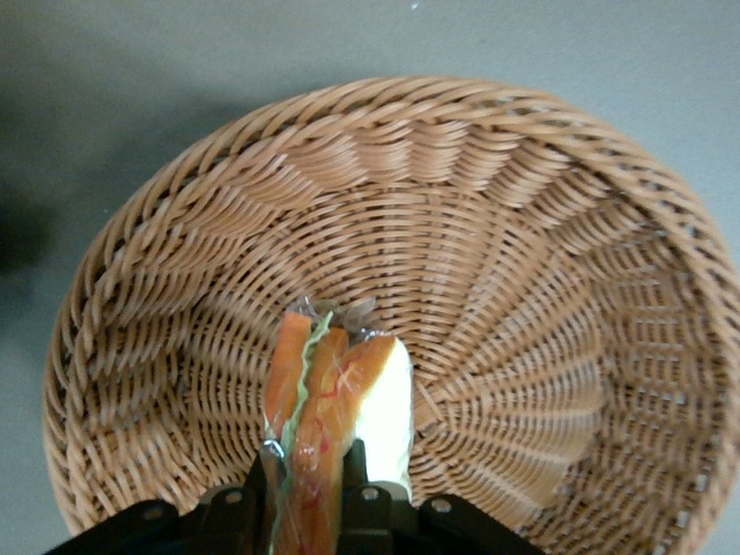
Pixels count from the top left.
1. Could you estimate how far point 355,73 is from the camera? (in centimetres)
19.3 cm
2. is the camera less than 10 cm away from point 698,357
no
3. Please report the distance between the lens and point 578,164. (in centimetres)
16.3 cm
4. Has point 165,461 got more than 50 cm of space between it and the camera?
no
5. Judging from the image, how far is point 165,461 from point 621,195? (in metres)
0.232 m
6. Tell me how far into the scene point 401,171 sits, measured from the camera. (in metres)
0.183 m
